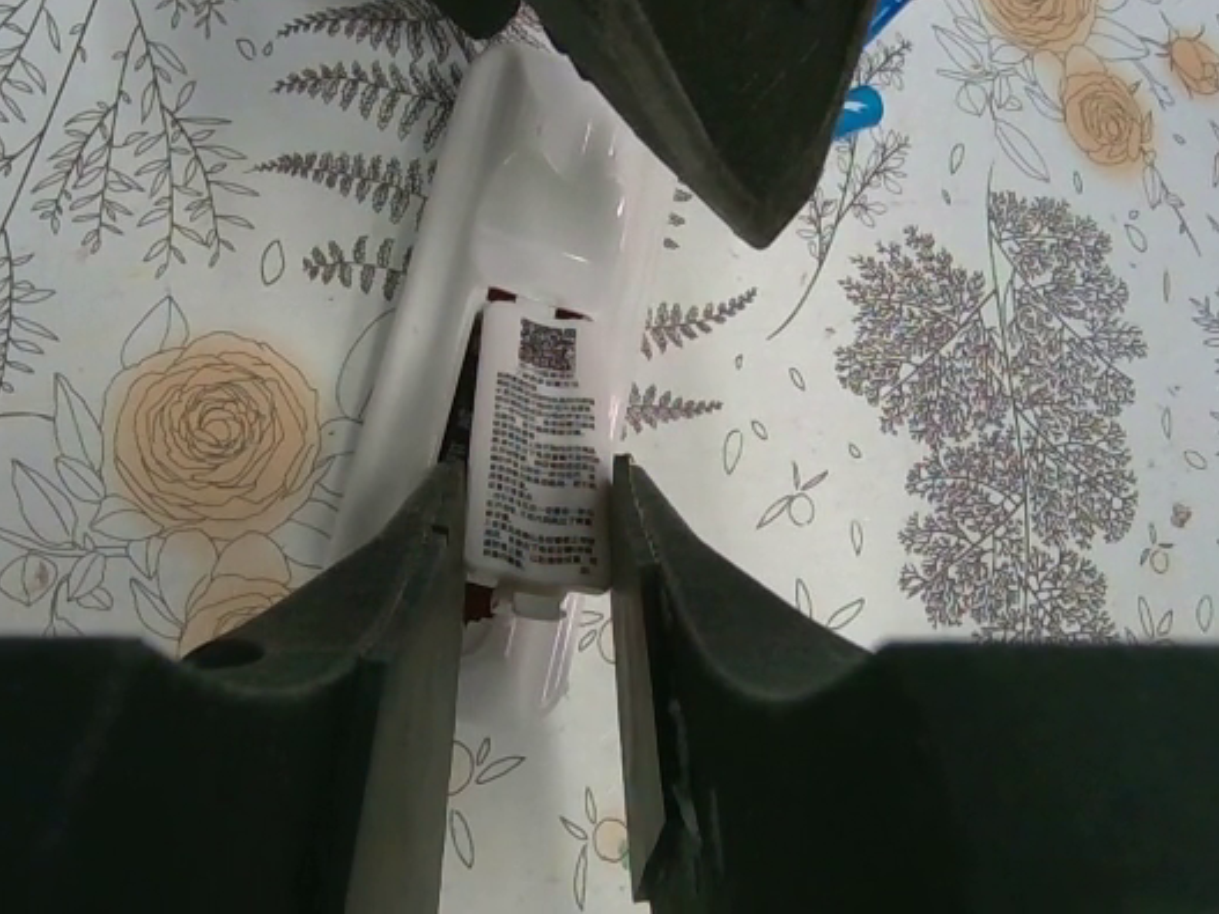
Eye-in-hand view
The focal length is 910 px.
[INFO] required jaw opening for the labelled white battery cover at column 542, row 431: 0.023 m
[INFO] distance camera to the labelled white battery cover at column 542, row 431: 0.152 m
